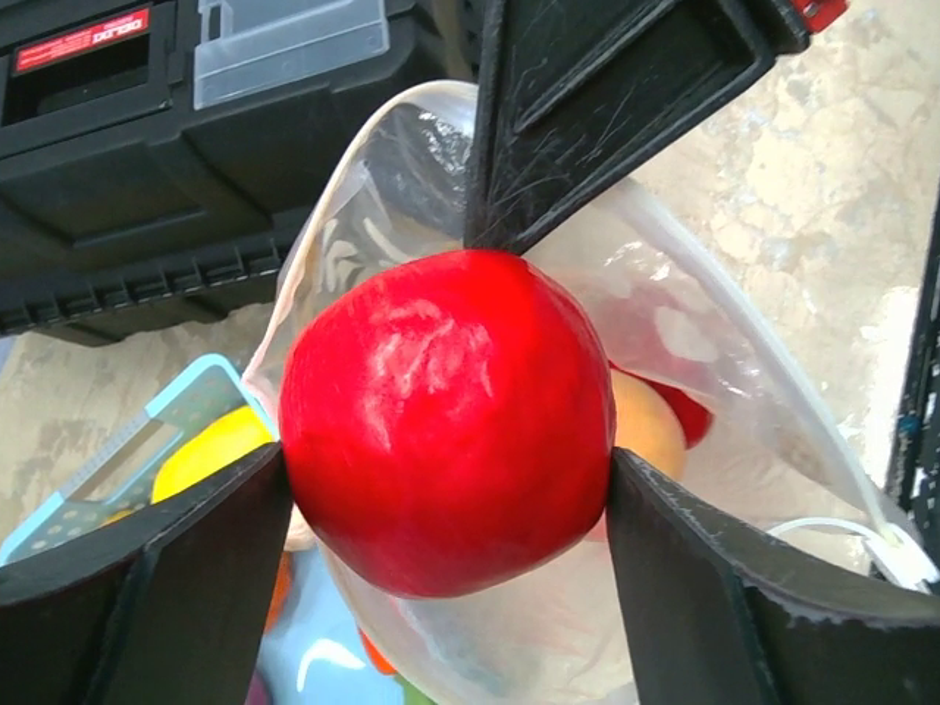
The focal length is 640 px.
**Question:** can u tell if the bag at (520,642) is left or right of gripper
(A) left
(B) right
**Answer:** B

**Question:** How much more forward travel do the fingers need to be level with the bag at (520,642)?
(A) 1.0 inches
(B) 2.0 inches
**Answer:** B

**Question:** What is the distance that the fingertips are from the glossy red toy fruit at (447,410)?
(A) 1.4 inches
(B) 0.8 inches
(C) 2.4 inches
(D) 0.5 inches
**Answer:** A

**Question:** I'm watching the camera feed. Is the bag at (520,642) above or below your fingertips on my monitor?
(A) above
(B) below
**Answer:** B

